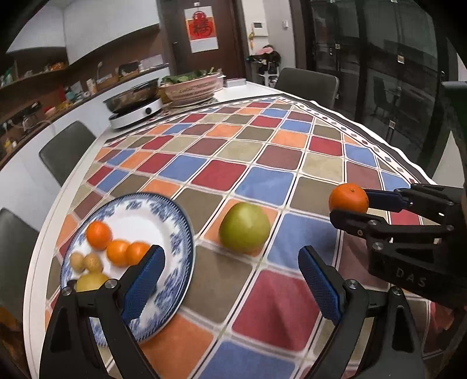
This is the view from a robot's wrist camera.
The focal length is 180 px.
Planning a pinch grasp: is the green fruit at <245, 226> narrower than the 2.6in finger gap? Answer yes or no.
Yes.

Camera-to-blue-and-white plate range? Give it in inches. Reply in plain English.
Its depth is about 8.6in.

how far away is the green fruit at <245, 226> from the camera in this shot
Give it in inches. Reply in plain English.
I'd say 5.9in.

